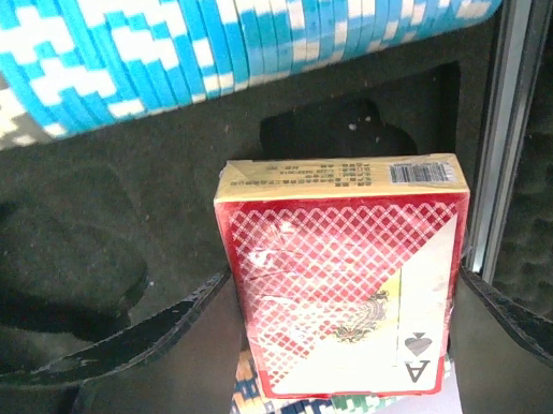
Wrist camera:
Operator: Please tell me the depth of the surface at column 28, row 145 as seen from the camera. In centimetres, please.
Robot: 11.9
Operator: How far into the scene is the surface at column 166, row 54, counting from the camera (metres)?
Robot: 0.096
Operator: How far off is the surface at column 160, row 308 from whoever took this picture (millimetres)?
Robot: 182
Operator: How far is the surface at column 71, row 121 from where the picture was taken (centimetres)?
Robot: 10.3
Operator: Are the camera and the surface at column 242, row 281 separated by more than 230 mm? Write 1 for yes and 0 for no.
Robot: 0
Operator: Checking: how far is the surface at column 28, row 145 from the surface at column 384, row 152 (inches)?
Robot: 4.4
